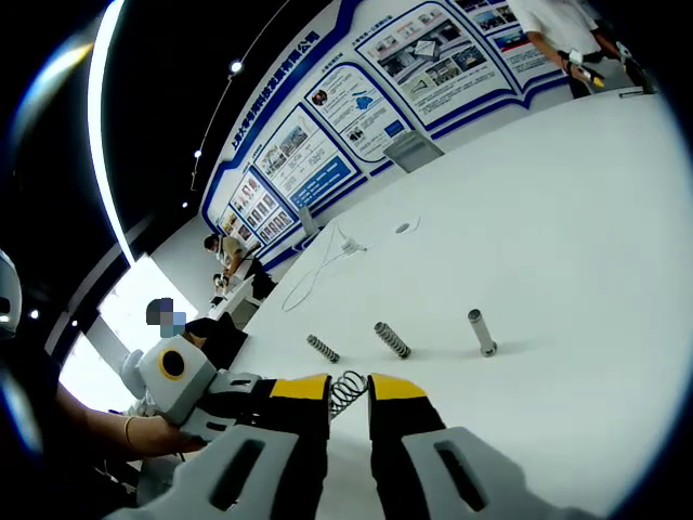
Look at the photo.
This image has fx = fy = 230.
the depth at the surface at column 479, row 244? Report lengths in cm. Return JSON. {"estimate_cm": 30.5}
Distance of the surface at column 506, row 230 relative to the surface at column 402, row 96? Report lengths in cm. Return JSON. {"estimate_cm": 199.1}
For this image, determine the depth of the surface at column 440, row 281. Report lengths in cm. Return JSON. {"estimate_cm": 31.1}
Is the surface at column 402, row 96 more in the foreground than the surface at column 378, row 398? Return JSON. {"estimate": false}
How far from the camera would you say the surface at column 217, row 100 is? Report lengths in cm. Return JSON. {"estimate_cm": 203.6}
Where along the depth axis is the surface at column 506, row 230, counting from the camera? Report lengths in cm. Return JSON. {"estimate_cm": 28.0}
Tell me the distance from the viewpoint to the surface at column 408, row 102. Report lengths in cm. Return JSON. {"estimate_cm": 160.5}
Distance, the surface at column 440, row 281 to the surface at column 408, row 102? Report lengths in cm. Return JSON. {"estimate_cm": 202.9}
